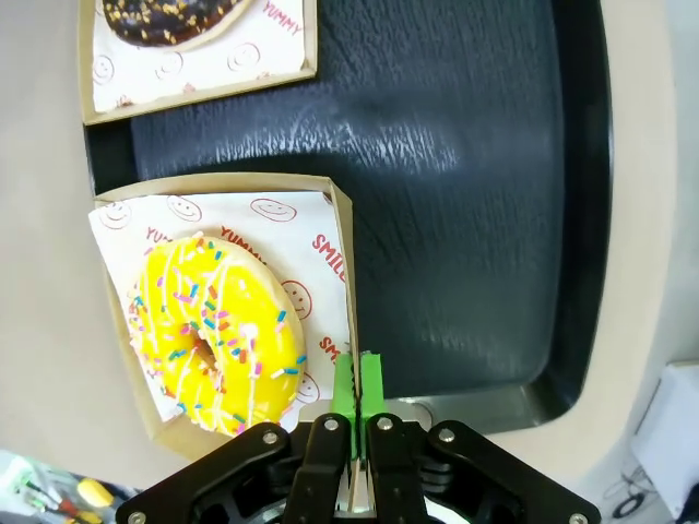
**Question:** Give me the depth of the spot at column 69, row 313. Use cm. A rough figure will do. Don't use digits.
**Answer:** Twenty-five centimetres.

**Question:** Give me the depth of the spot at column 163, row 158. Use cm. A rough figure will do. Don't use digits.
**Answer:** Twenty-one centimetres.

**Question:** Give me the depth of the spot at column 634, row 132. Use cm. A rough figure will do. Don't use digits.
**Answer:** Nineteen centimetres.

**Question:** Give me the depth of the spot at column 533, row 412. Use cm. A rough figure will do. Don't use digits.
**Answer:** Twenty-four centimetres.

